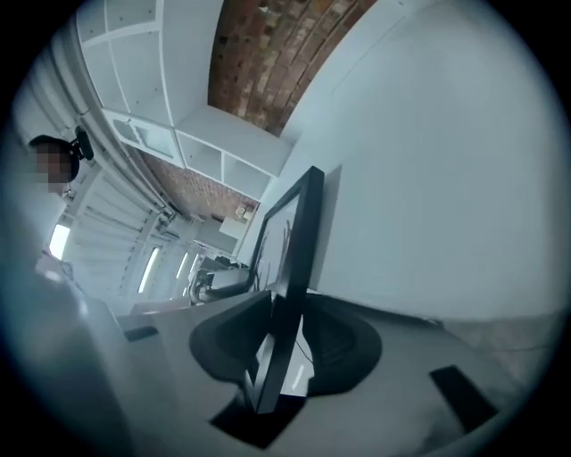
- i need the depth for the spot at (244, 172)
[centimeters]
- 76.5 cm
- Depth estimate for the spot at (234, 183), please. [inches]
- 28.8 in
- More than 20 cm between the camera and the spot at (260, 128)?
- yes
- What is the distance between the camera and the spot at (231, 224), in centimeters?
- 194.9 cm
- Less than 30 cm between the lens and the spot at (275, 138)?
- no
